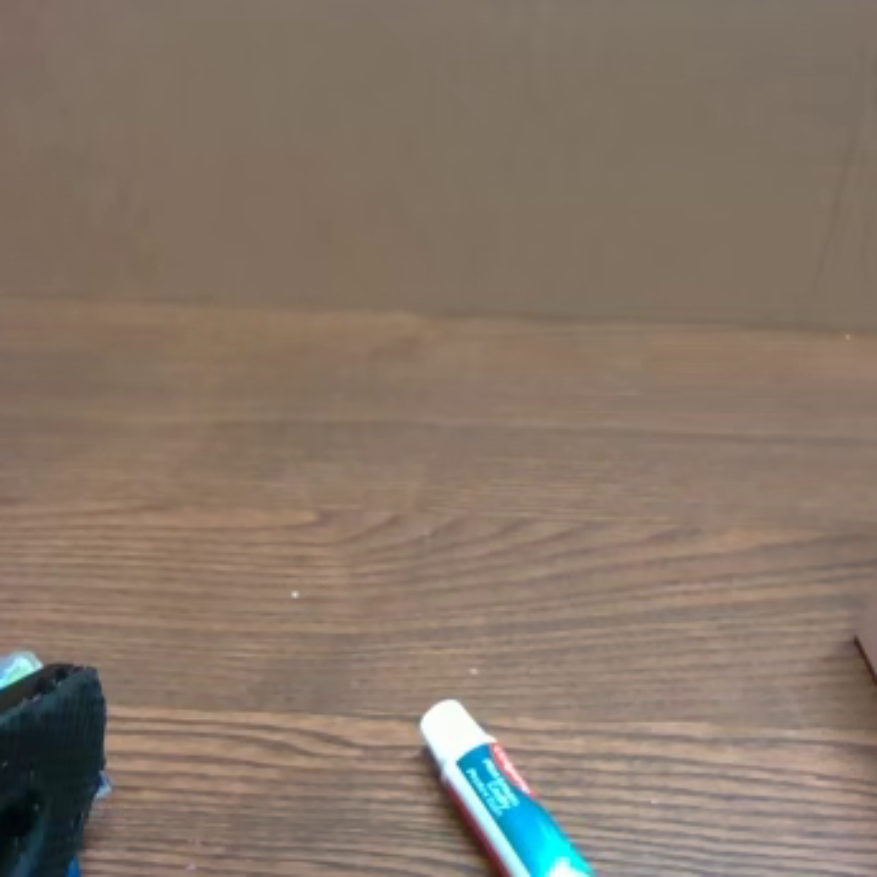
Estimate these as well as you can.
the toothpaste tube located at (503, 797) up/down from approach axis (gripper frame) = down: 5 inches
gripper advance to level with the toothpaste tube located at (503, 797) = 4 inches
